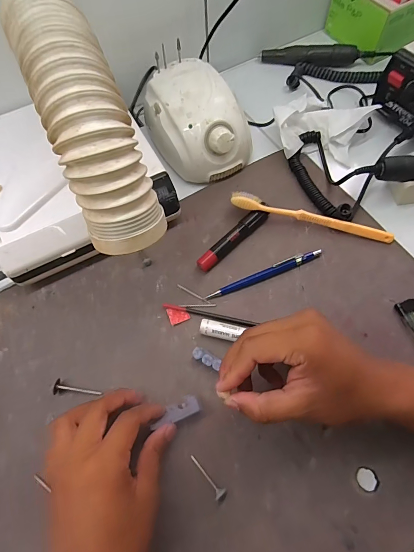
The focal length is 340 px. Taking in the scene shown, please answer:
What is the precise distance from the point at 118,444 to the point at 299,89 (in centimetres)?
52.4

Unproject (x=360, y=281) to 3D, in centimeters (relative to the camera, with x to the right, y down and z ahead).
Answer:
(16.4, 0.6, 35.8)

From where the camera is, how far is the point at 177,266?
37.9 cm

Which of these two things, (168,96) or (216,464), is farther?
(168,96)

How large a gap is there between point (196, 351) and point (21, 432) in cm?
17.5

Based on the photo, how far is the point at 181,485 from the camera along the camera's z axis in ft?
0.946

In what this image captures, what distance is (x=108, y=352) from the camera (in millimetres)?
346

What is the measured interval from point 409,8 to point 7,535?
75.6 cm

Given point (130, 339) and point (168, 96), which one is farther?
point (168, 96)

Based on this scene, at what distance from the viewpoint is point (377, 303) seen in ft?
1.135

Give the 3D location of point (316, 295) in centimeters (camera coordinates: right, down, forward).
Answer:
(11.7, 2.0, 35.4)

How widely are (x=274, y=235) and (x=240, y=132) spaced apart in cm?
13.1

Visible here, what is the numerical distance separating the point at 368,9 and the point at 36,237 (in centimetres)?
54.4

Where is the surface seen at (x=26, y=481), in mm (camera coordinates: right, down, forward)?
(-155, 176, 294)

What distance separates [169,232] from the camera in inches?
15.72

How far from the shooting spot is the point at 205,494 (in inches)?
11.22

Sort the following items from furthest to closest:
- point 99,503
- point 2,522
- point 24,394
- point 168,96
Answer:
point 168,96 > point 24,394 > point 2,522 > point 99,503

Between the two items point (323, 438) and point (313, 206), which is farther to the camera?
point (313, 206)

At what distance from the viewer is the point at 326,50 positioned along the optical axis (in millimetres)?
488

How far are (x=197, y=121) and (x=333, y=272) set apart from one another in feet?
0.749

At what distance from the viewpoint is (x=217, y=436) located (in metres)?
0.304

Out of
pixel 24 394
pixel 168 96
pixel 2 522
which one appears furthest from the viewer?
pixel 168 96

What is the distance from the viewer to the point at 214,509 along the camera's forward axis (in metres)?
0.281
